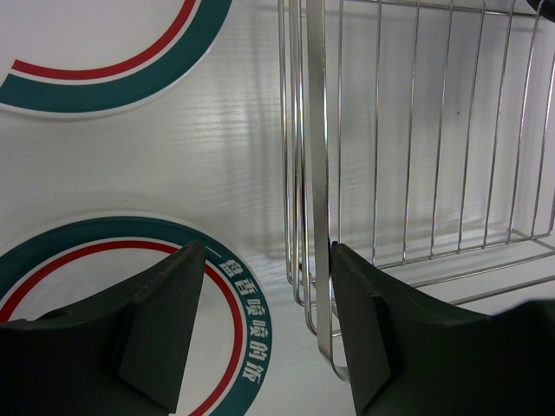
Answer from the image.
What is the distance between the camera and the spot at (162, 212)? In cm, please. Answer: 23 cm
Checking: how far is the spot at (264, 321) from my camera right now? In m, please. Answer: 0.26 m
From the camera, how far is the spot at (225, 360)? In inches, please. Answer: 10 in
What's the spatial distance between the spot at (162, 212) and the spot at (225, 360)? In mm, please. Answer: 125 mm
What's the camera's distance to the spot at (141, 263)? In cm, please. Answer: 23 cm
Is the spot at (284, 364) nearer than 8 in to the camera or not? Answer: no
